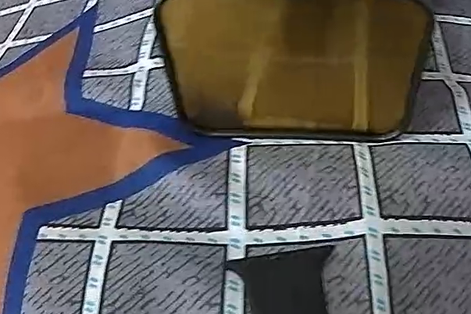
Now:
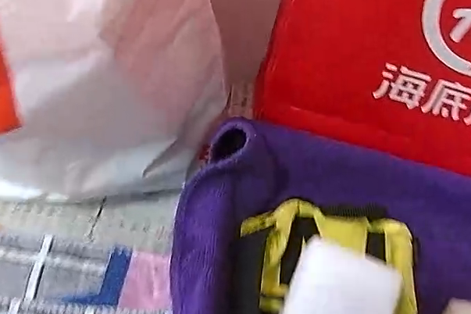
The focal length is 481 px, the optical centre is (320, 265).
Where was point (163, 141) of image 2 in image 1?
out of view
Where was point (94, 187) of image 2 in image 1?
out of view
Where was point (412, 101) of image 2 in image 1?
out of view
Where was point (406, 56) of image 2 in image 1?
out of view
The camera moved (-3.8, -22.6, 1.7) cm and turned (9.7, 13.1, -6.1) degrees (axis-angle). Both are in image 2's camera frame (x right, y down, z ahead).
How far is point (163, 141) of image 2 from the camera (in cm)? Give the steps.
In image 1: out of view, so can't triangulate
Estimated depth: about 25.0 cm
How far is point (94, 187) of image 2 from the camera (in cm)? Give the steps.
In image 1: out of view, so can't triangulate
Estimated depth: about 24.1 cm
